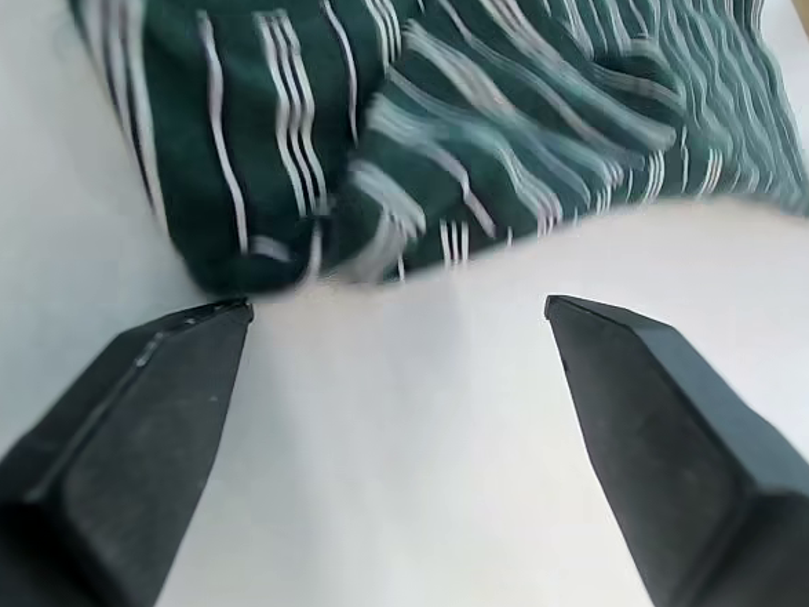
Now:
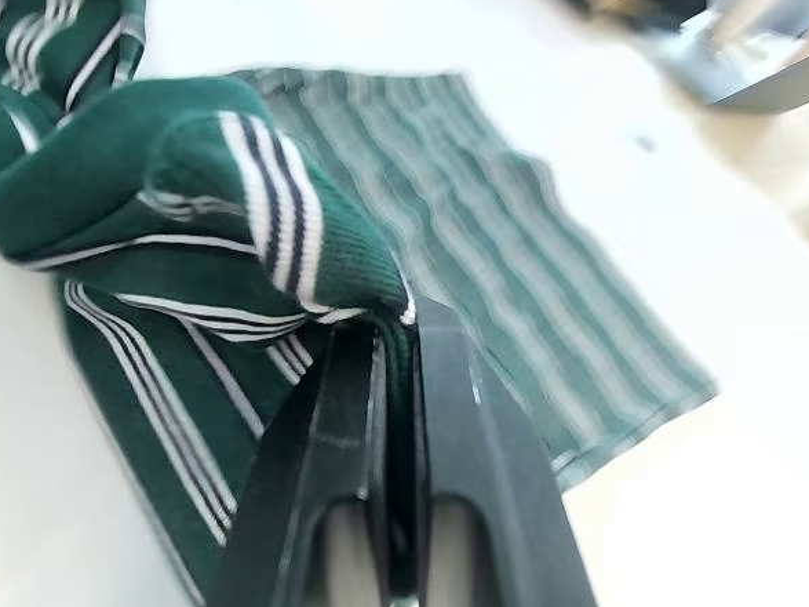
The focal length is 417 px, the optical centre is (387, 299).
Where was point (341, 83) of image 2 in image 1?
out of view
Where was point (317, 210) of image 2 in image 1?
moved
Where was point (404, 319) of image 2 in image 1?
moved
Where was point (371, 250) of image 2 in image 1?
moved
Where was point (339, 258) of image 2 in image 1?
moved
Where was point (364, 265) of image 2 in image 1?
moved
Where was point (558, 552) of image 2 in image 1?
on the gripper
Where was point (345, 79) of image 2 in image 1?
out of view
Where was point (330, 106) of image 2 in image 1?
out of view
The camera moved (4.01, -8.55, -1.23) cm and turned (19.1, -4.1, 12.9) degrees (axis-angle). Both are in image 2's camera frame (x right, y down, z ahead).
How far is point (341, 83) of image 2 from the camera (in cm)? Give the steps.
In image 1: out of view, so can't triangulate
Depth by eye ~ 29.7 cm
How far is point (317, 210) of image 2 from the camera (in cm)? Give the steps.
In image 1: it moved, so can't triangulate
Depth by eye ~ 6.4 cm
